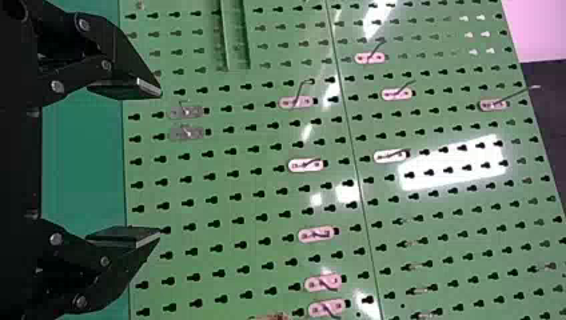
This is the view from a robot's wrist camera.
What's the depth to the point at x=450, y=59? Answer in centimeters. 76.6 cm
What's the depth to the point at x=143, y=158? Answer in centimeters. 63.5 cm
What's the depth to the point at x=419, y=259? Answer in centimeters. 65.8 cm
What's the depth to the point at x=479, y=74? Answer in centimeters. 76.6 cm
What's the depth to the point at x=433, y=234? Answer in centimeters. 67.2 cm
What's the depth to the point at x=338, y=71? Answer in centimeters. 72.6 cm
